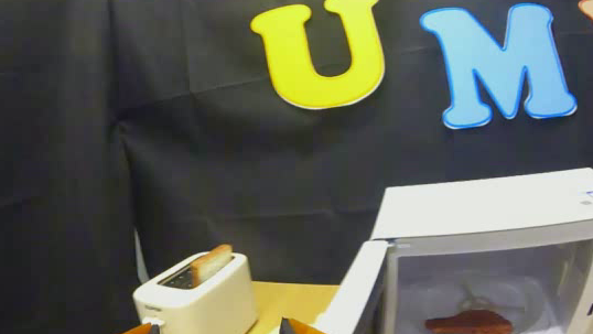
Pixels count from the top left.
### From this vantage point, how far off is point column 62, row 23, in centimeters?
72.7 centimeters

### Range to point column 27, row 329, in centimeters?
56.0 centimeters

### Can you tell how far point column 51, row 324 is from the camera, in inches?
24.4 inches

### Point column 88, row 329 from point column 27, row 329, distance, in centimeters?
17.7 centimeters

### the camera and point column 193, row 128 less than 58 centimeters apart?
No

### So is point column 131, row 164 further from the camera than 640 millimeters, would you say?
Yes

